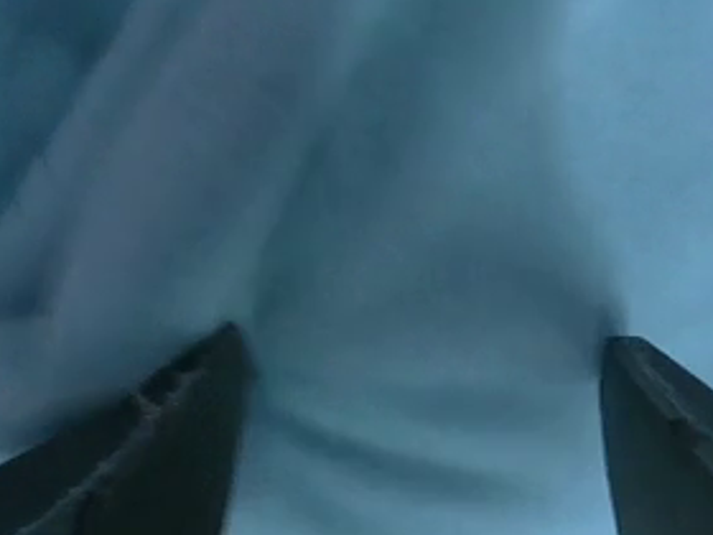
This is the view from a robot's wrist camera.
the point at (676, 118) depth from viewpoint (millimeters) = 154
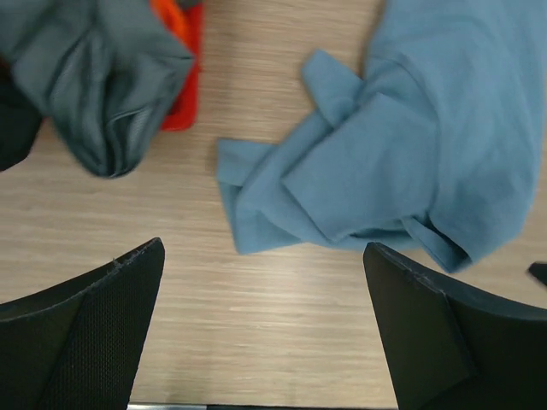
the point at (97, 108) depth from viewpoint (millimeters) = 265
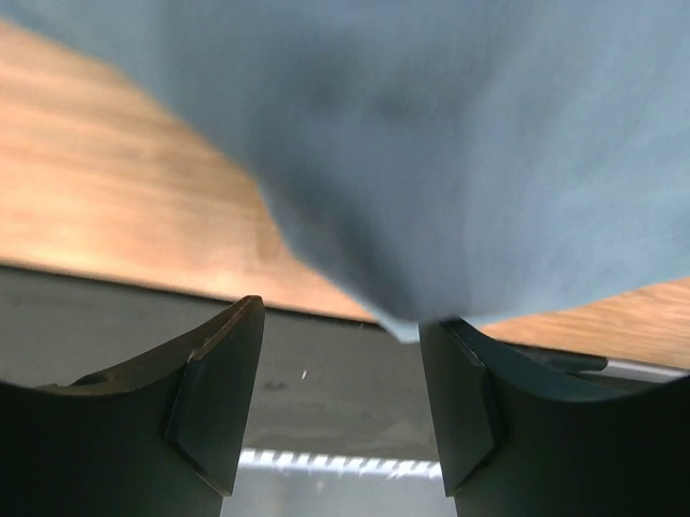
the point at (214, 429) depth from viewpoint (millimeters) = 98
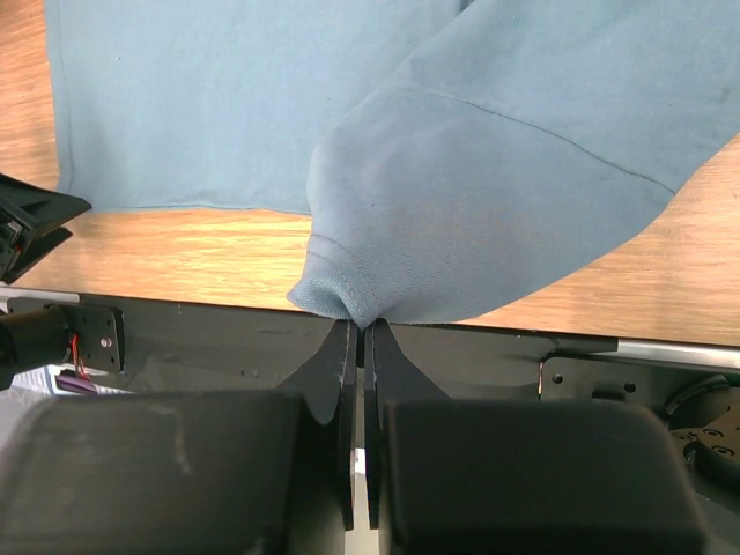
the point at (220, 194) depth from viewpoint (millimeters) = 388
